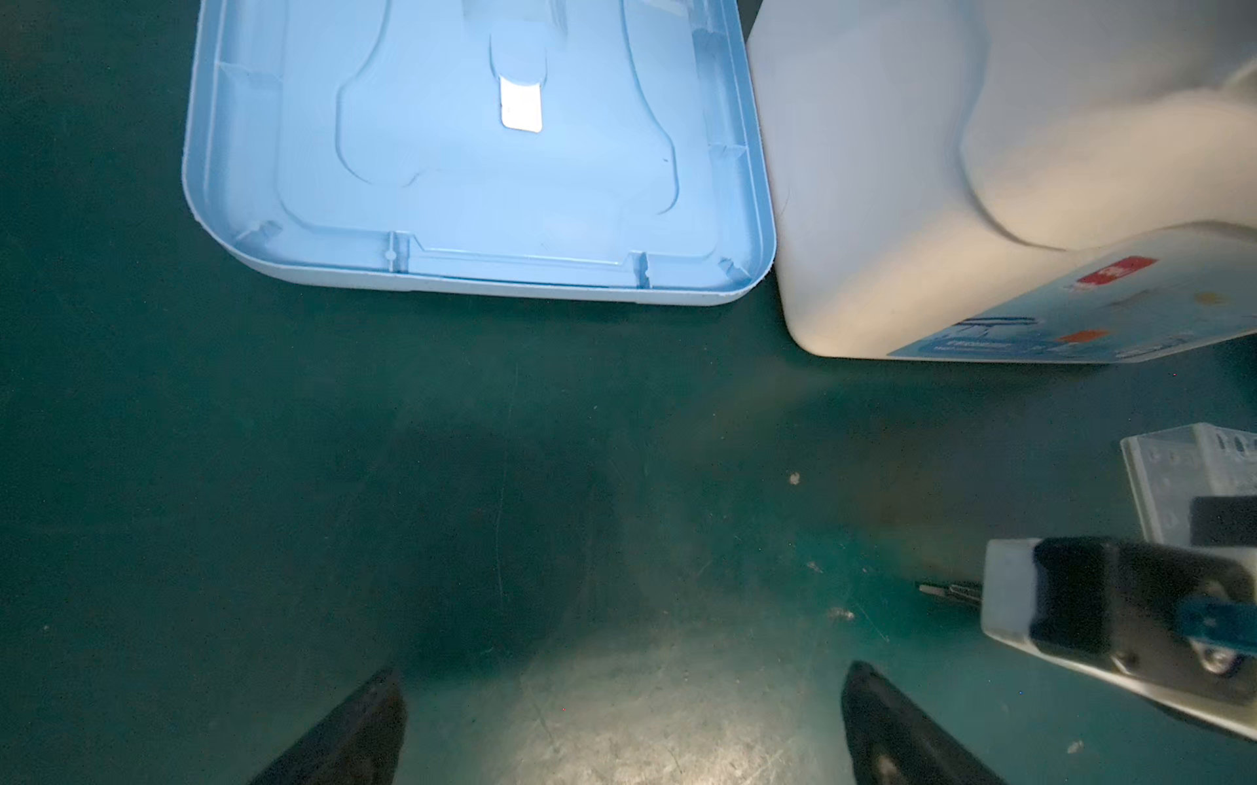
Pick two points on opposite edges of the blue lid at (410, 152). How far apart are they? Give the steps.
Actual size ≈ 24.2 cm
Endpoints: (184, 152), (761, 152)
Size in pixels = 761 − 184 = 577 px
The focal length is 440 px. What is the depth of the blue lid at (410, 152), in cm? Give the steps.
Depth = focal length × actual size ÷ size in pixels = 440 × 24.2 ÷ 577 = 18.5 cm
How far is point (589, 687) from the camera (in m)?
0.163
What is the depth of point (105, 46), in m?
0.171
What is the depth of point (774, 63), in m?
0.216
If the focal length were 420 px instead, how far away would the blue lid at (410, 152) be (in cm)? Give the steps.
Depth = focal length × actual size ÷ size in pixels = 420 × 24.2 ÷ 577 = 17.6 cm
